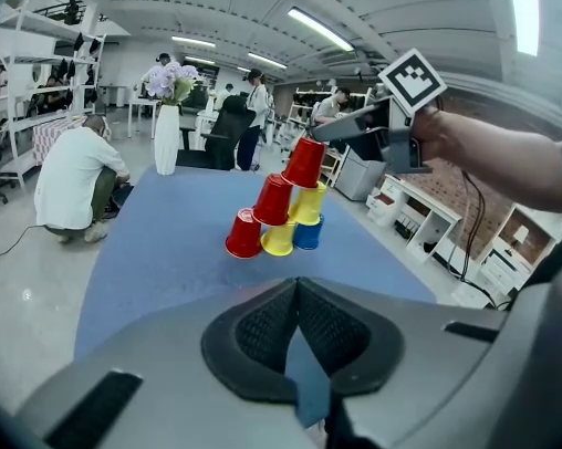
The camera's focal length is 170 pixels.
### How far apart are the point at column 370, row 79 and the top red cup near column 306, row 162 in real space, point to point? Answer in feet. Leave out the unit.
13.8

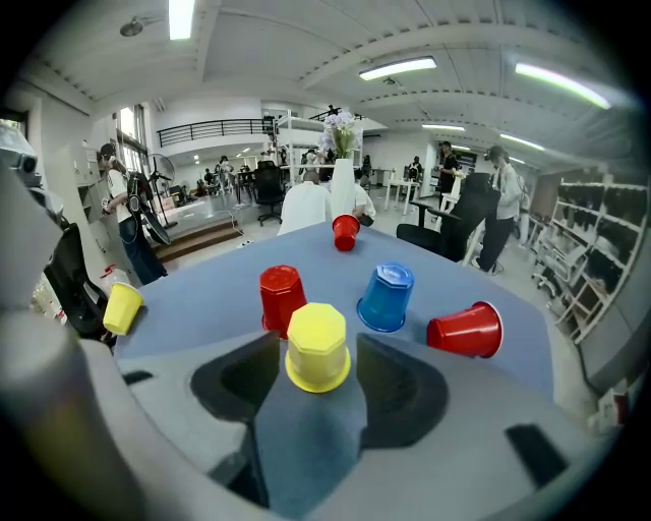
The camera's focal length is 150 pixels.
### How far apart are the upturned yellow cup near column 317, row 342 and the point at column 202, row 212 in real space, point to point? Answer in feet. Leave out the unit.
13.4

